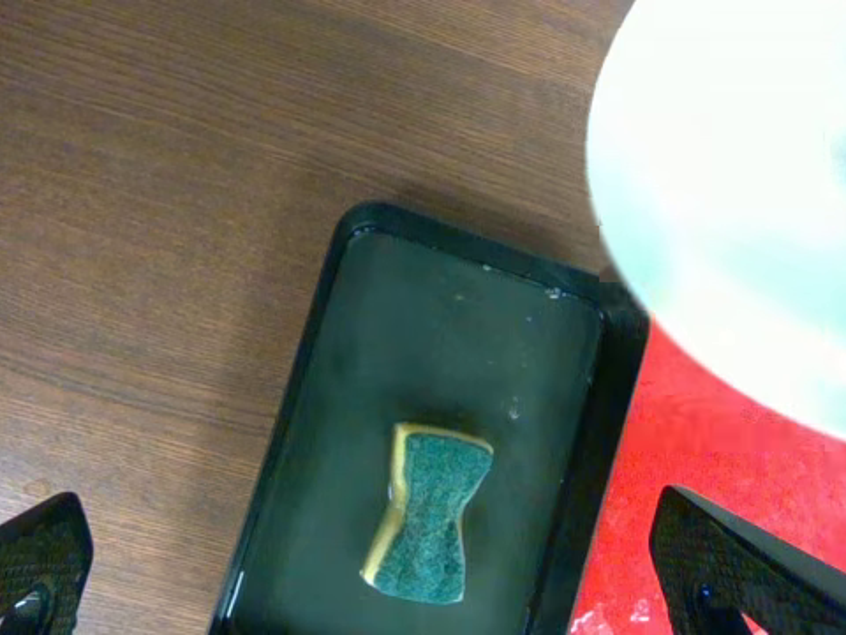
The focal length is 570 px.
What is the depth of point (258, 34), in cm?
35.3
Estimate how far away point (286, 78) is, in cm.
35.3
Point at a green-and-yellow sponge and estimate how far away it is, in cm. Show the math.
Pixel: (429, 512)
Endpoints: (408, 601), (446, 429)
Apparent size = √((446 − 408)² + (601 − 429)²) = 176 px
Actual size ≈ 9.5 cm
Distance from the camera = focal length × actual size ÷ apparent size = 570 × 9.5 ÷ 176 = 30.8 cm
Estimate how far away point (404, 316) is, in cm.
34.7
